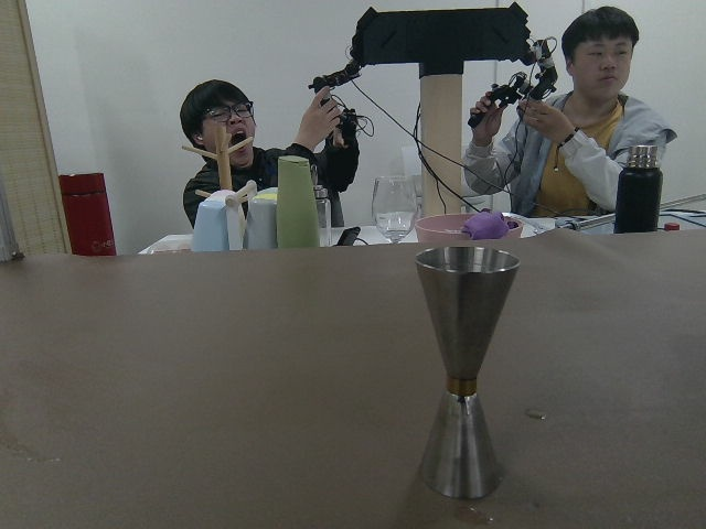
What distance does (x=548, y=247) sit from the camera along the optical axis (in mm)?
717

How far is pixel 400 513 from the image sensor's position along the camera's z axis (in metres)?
0.242

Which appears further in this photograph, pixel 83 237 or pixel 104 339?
pixel 83 237

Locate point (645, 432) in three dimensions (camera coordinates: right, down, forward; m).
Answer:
(0.169, 0.096, 0.295)

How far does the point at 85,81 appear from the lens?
2.435 meters

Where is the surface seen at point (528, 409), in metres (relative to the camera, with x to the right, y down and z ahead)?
(0.111, 0.090, 0.325)

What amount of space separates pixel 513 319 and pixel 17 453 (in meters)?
0.391

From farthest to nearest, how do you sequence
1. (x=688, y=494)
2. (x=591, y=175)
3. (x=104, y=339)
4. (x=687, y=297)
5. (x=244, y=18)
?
(x=244, y=18)
(x=591, y=175)
(x=687, y=297)
(x=104, y=339)
(x=688, y=494)

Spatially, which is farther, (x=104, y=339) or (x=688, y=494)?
(x=104, y=339)

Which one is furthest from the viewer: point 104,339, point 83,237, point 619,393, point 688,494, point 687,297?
point 83,237

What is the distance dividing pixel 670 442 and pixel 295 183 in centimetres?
63.2

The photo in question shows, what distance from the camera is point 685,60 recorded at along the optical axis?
2.581 metres

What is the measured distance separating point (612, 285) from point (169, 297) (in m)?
0.485

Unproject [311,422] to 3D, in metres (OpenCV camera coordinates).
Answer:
(-0.026, 0.097, 0.320)

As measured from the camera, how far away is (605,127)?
1.602m

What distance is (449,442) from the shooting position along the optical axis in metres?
0.252

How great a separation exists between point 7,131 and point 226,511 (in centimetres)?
175.9

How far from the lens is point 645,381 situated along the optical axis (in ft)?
1.157

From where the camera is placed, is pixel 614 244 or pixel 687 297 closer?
pixel 687 297

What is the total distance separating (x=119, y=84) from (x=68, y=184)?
6.460 feet

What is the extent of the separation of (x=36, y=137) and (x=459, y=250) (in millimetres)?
1872

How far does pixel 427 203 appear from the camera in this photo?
1.377m

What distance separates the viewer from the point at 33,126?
1.691 metres
